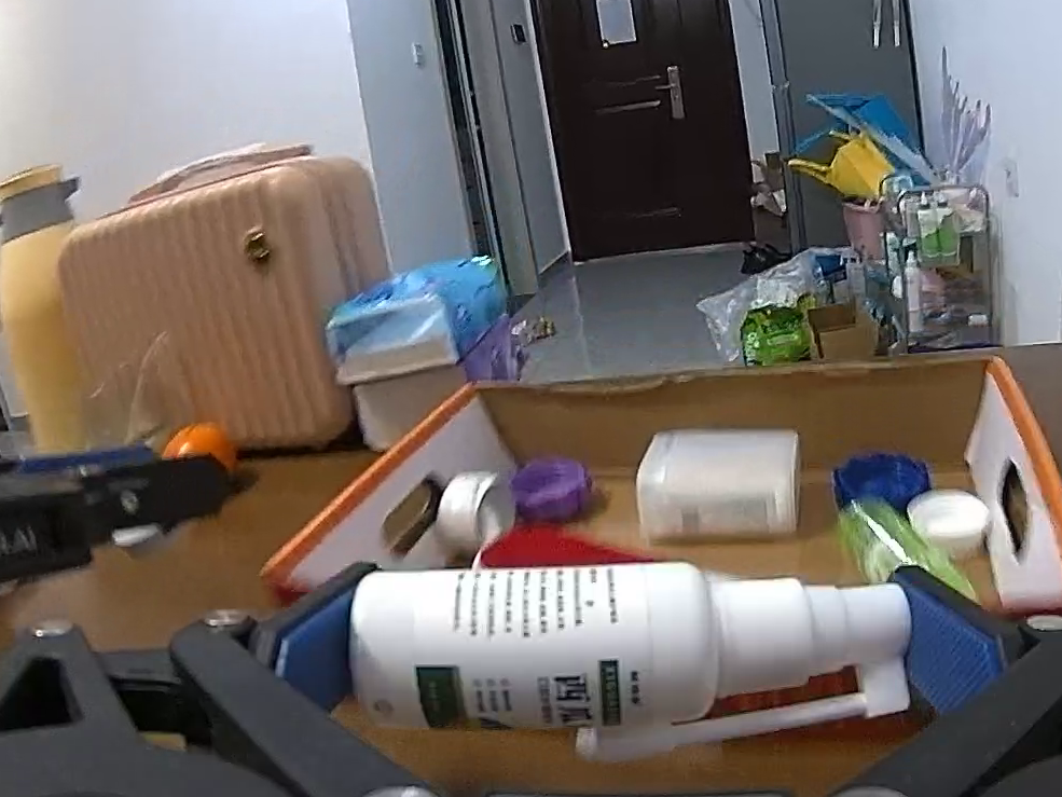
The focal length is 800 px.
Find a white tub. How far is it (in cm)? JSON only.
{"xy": [720, 483], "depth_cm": 41.3}
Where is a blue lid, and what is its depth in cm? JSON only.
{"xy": [882, 478], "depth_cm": 42.2}
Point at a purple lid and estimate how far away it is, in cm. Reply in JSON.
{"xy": [553, 486], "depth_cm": 46.9}
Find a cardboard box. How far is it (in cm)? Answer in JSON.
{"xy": [1036, 459], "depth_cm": 31.5}
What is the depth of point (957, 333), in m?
2.02
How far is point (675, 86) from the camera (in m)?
4.58
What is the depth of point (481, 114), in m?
3.99
